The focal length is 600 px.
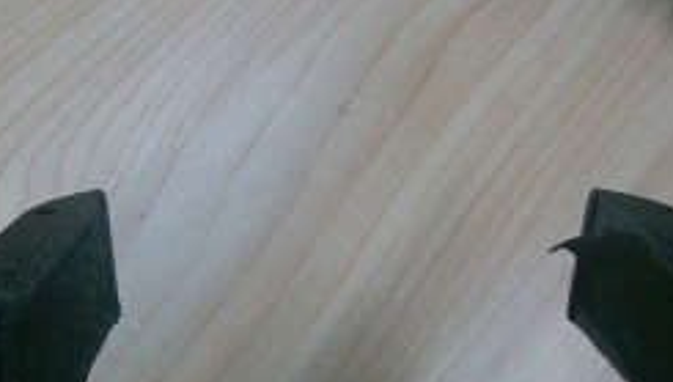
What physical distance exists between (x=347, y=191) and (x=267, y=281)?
0.03 meters

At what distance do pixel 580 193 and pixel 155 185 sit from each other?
117 mm

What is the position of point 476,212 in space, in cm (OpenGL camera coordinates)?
(3.7, -0.6, -16.3)

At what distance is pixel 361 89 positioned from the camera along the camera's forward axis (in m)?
0.18

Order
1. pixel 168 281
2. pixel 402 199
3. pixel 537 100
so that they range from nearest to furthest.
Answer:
pixel 168 281 < pixel 402 199 < pixel 537 100

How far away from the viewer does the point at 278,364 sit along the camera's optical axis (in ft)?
0.45

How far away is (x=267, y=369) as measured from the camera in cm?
13.5

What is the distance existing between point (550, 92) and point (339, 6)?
70mm

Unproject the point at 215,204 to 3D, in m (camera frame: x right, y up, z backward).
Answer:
(-0.031, -0.004, -0.152)

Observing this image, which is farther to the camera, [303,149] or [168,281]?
[303,149]

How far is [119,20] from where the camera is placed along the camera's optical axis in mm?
174

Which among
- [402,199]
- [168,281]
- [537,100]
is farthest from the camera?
[537,100]

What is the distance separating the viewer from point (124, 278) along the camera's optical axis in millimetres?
140

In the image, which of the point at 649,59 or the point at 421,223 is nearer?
the point at 421,223

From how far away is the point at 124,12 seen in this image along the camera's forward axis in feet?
0.58

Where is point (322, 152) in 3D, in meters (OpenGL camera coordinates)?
(-0.004, 0.010, -0.164)

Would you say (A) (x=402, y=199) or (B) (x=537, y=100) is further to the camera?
(B) (x=537, y=100)

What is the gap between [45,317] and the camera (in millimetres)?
75

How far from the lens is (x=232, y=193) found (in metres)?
0.15

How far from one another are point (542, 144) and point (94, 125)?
126 millimetres

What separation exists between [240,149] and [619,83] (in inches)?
4.77

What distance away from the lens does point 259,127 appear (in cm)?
16.5

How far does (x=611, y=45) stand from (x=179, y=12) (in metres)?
0.14
